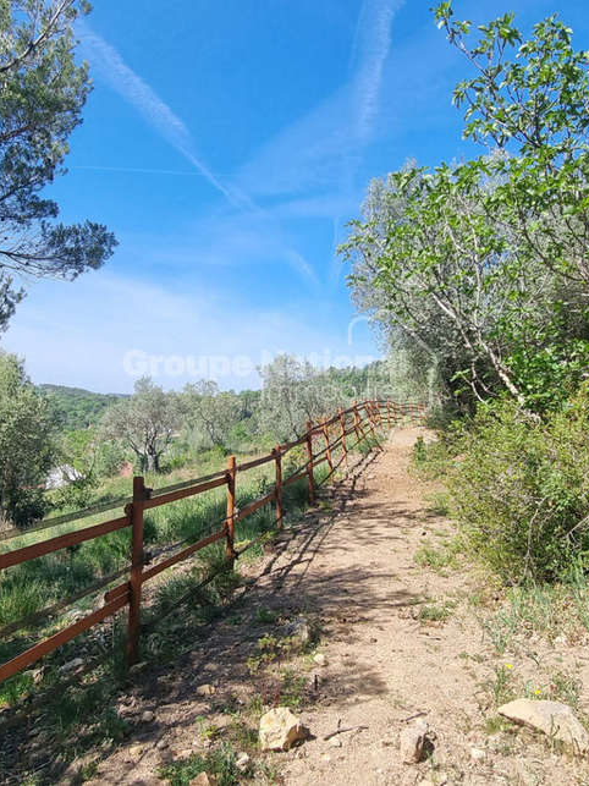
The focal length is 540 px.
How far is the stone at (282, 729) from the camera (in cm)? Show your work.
Edge pixels: (257, 732), (307, 732)
Physical span ≈ 26.5 cm
Span in pixels = 307 − 257 = 50 px
Distance = focal length × physical span ÷ span in pixels = 540 × 26.5 ÷ 50 = 286.2 cm
